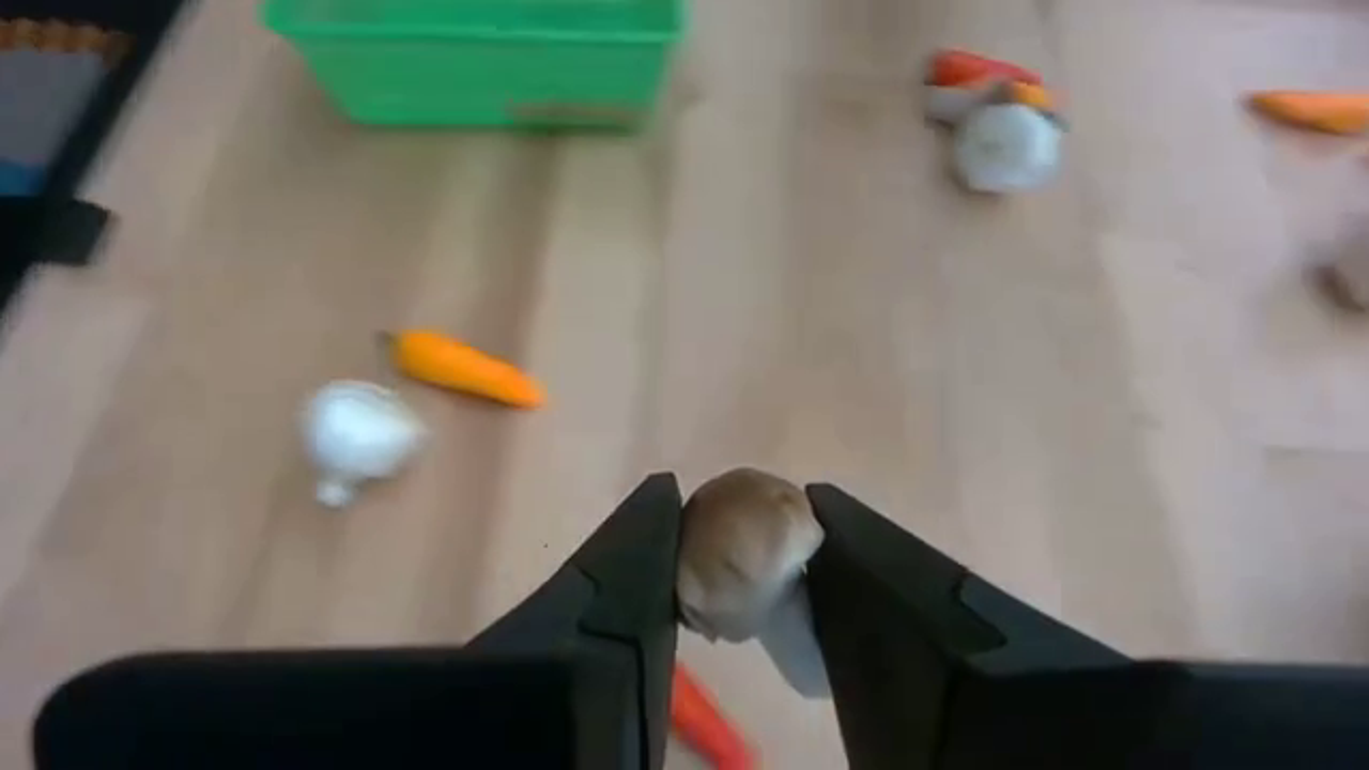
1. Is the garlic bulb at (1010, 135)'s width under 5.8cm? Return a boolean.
true
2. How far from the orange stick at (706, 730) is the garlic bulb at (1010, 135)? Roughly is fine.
25cm
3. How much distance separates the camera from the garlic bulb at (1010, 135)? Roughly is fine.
About 28cm.
